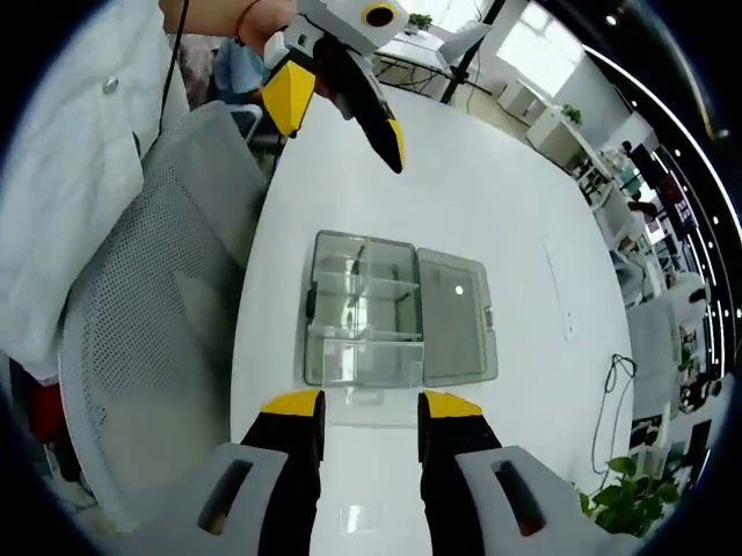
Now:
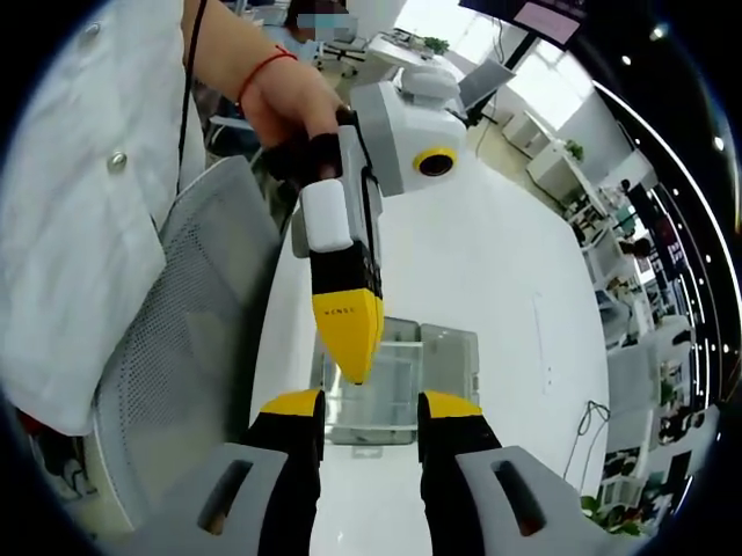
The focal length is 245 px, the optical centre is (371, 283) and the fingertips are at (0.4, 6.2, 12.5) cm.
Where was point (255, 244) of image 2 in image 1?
[241, 194]
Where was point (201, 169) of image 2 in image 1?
[185, 118]
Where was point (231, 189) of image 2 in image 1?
[213, 131]
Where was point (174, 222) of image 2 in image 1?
[156, 158]
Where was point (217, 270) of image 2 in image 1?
[199, 209]
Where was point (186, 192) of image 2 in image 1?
[168, 135]
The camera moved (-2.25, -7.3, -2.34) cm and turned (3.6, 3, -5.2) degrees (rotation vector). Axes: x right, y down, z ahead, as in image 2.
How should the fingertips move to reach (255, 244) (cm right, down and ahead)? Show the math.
Match in image 1: (241, 194)
Lens distortion: too large to triangulate
Depth by eye ~ 29.4 cm
Right of the camera ~ -15.2 cm
Down from the camera ~ -5.0 cm
Offset = (right, down, depth) - fingertips = (-15.2, -5.0, 29.4) - (0.4, 6.2, 12.5) = (-15.6, -11.2, 16.9) cm
Between the fingers? no
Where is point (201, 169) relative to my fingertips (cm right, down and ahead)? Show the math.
Match in image 1: (185, 118)
Lens distortion: too large to triangulate
Depth by eye ~ 19.1 cm
Right of the camera ~ -17.9 cm
Down from the camera ~ -11.9 cm
Offset = (right, down, depth) - fingertips = (-17.9, -11.9, 19.1) - (0.4, 6.2, 12.5) = (-18.3, -18.1, 6.6) cm
Between the fingers? no
